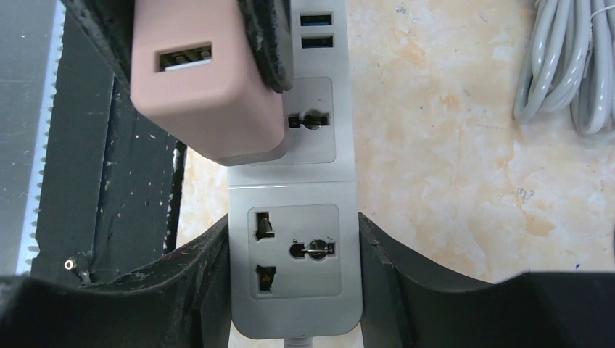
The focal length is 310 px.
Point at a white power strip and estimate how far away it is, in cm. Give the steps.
Pixel: (293, 219)
Endpoints: (228, 171), (354, 167)
Apparent size = √((354 − 228)² + (171 − 167)²) = 126 px
True size ≈ 4.7 cm
Depth = focal length × true size / apparent size = 310 × 4.7 / 126 = 11.6 cm
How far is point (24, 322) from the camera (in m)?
0.036
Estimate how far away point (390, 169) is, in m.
0.243
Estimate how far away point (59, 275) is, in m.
0.253
